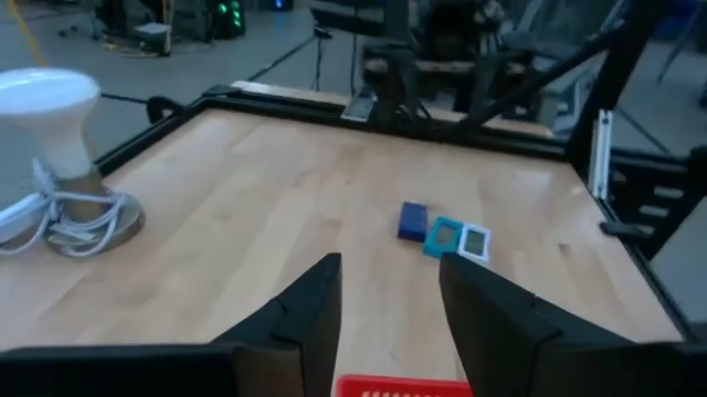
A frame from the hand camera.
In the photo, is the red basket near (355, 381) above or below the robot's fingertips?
Below
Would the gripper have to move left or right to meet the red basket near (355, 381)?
Left
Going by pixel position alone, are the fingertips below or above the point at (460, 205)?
Below
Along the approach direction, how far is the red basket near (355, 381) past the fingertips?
Roughly 8.8 cm
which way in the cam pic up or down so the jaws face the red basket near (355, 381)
Down
